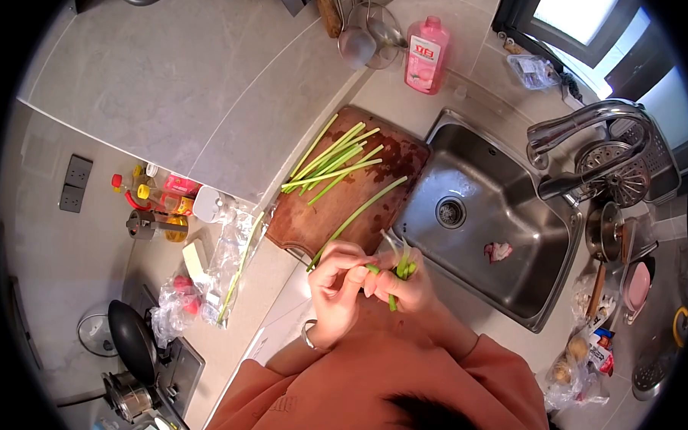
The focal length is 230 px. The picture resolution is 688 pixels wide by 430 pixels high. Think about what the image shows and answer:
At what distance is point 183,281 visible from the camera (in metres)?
0.55

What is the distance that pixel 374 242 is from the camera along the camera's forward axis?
20.25 inches

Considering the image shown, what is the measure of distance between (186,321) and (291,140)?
0.55 meters

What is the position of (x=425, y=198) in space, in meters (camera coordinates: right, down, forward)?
(0.267, -0.056, 0.734)

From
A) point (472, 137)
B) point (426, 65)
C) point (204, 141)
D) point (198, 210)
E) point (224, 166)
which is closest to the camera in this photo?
point (204, 141)

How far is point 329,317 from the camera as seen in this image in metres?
0.24

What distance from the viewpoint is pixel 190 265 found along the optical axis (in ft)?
1.82

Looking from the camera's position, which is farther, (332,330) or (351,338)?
(351,338)

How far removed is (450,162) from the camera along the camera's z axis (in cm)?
71.6

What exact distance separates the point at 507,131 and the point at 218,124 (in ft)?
2.34

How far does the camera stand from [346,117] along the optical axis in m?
0.56

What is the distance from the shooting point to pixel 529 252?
2.086 feet

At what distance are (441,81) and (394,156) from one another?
0.29m

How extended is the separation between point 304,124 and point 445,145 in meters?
0.46

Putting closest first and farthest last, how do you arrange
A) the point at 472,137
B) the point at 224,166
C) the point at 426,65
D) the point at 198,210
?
the point at 224,166 → the point at 426,65 → the point at 198,210 → the point at 472,137

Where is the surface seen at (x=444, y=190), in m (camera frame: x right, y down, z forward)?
(0.339, -0.084, 0.730)

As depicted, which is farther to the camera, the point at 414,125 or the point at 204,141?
the point at 414,125

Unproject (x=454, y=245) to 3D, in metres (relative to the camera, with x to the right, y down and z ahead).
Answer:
(0.366, 0.103, 0.711)

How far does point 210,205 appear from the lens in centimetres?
51.0

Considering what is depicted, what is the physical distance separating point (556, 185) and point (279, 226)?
792 mm

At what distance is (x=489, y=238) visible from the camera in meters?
0.69

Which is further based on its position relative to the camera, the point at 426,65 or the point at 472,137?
the point at 472,137

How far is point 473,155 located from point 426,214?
25.2cm
